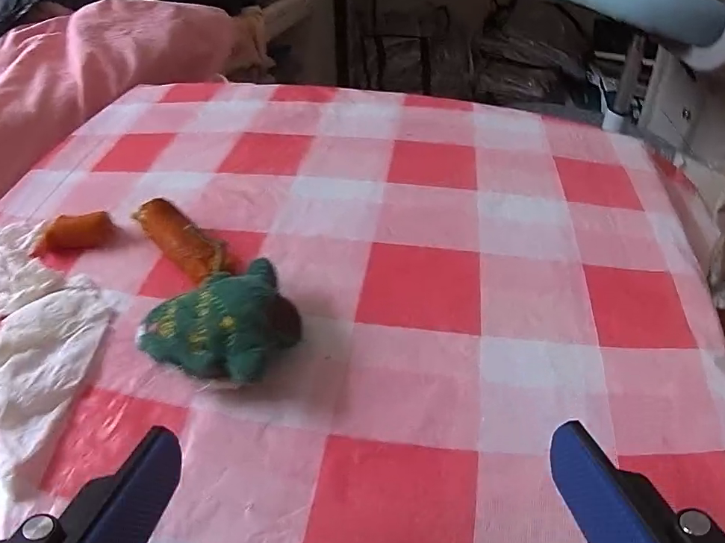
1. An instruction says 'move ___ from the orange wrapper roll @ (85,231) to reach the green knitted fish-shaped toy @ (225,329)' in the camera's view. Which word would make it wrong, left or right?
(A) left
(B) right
(A)
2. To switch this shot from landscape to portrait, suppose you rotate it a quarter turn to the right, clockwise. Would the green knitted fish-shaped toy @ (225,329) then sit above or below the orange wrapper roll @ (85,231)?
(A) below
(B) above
(A)
